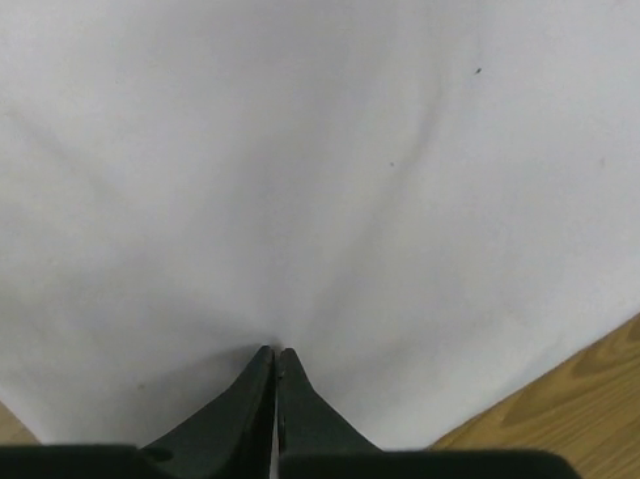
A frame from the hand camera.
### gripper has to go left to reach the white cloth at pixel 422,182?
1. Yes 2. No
2.

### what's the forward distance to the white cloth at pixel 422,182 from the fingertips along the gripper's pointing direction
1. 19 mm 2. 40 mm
2.

